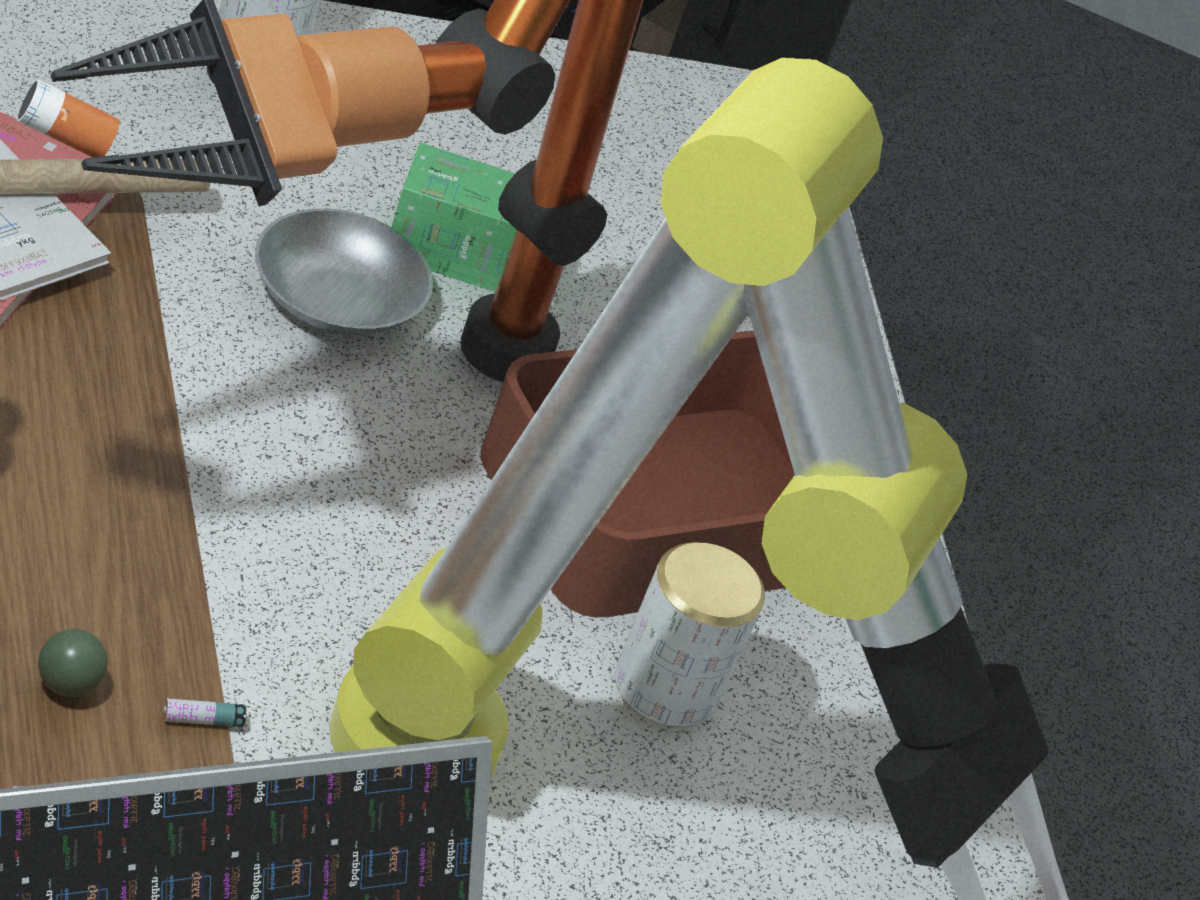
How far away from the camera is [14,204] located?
1953mm

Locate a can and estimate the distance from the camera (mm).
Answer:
(689, 634), 1736 mm

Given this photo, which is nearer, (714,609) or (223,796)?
(223,796)

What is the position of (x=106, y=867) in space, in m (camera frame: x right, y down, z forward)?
(-0.260, 0.220, 1.414)

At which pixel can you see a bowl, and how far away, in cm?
(343, 271), 204.1 cm

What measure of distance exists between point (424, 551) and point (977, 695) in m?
0.497

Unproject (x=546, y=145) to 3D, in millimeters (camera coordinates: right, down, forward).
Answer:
(-38, -214, 1880)

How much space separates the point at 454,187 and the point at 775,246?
74.1 centimetres

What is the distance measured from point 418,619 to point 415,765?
0.152 m

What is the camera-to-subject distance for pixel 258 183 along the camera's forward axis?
1539 millimetres

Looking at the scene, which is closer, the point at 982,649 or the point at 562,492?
the point at 562,492

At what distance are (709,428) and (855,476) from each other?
0.610 m

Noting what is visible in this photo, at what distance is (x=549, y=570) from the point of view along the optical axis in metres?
1.567

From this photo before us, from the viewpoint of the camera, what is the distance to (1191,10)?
435.9 centimetres

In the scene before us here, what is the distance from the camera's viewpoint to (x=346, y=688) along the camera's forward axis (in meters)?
1.698

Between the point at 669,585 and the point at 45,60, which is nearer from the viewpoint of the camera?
the point at 669,585

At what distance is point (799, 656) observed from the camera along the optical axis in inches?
74.08

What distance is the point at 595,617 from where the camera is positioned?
1.854 meters

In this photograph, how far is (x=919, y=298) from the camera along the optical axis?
3712 millimetres
